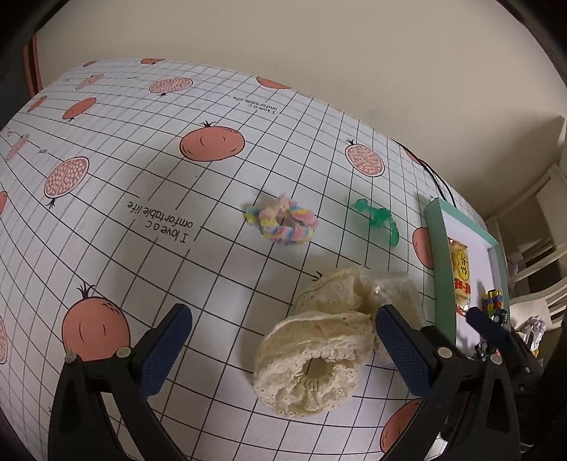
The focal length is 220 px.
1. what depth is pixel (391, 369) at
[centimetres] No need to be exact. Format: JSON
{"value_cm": 16}
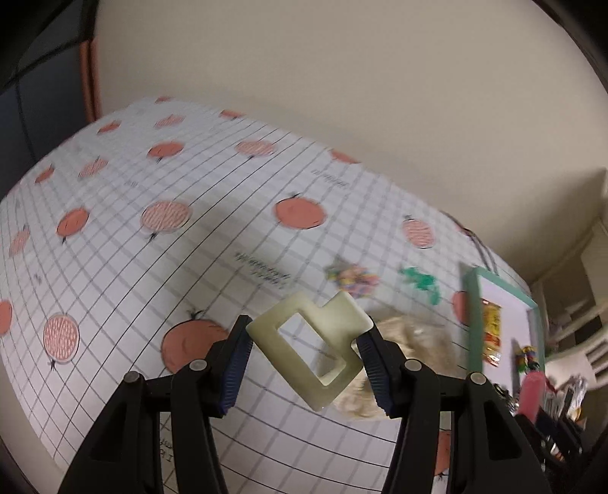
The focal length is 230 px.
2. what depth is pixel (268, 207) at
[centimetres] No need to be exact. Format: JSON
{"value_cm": 31}
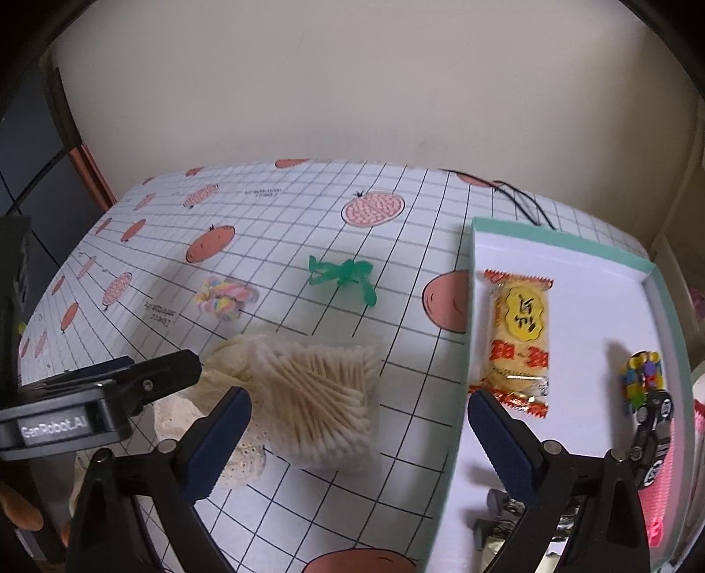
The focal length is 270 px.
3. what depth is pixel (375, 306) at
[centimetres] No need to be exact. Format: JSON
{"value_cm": 21}
